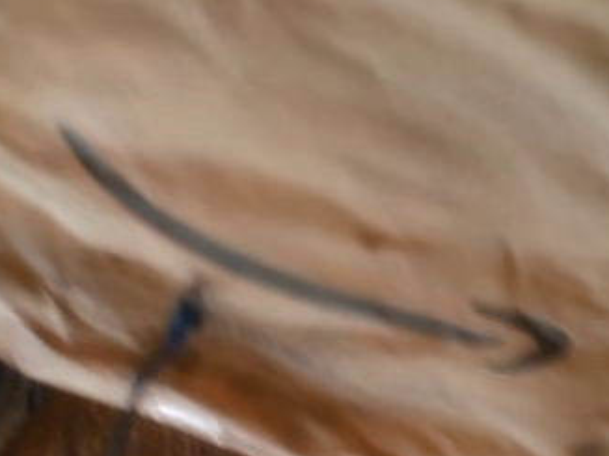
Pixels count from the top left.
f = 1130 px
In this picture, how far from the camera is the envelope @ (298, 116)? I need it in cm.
Approximately 48.0 centimeters.
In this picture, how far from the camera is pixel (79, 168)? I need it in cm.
Approximately 56.9 centimeters.
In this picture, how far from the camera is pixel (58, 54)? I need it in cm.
Approximately 49.7 centimeters.
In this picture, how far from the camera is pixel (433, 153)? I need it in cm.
Approximately 47.6 centimeters.
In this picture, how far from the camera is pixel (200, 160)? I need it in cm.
Approximately 53.1 centimeters.
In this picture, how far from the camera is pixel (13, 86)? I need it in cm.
Approximately 52.8 centimeters.
